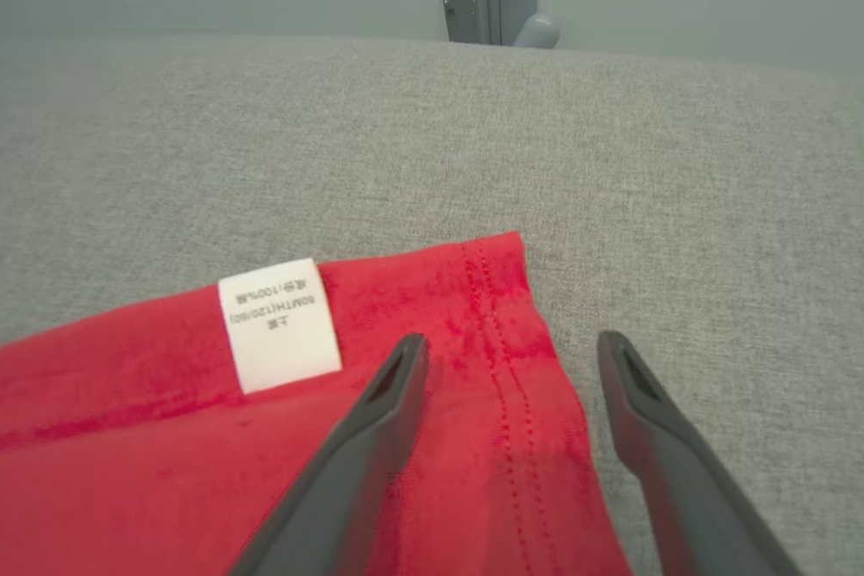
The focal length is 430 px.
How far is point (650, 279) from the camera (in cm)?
15.1
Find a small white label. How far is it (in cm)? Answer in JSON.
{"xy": [271, 297], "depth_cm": 12.9}
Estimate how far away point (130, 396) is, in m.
0.116
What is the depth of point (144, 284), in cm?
14.8
